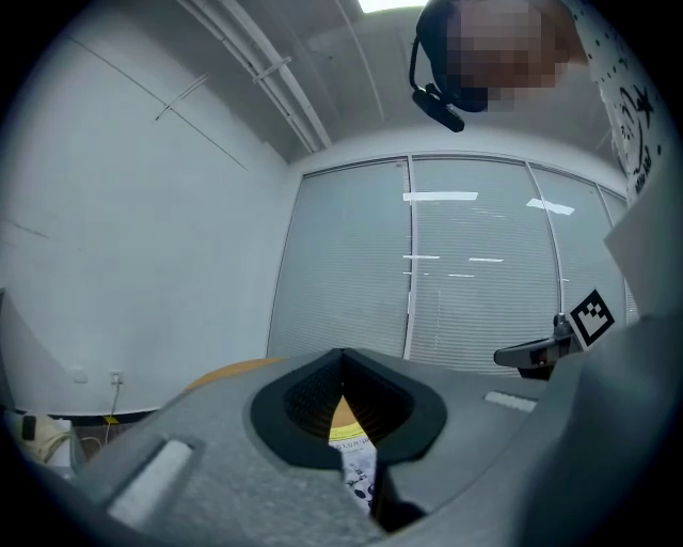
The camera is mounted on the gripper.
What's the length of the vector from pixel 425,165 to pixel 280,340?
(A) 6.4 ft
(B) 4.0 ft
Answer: A
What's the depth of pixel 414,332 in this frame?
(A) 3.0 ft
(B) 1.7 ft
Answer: A
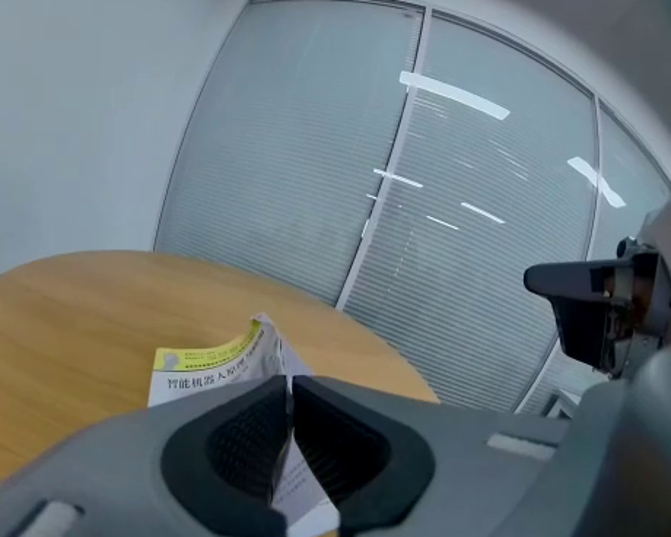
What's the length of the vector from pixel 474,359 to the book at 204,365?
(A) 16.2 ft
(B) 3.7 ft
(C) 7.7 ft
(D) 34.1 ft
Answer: B
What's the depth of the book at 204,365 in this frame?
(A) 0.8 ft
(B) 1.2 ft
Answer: A
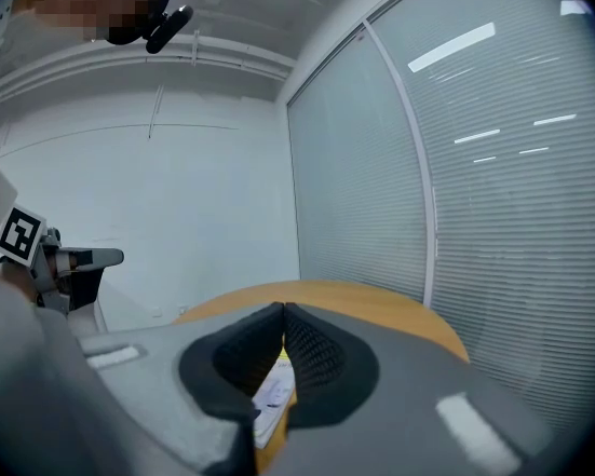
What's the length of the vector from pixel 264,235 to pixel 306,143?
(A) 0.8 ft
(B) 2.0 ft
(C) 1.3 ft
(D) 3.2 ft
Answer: D
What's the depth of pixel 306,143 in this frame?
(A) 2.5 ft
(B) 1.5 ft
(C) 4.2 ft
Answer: C
